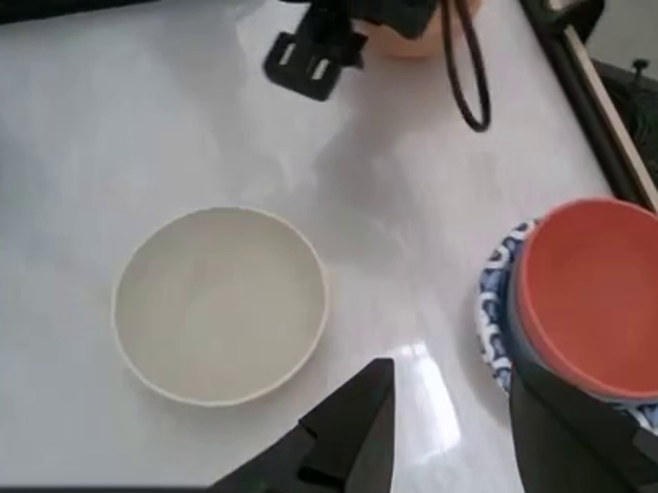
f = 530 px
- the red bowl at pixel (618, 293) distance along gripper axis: 299 millimetres
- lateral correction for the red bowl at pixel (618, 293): right
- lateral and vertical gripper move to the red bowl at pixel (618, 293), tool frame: 164 millimetres to the right, then 92 millimetres down
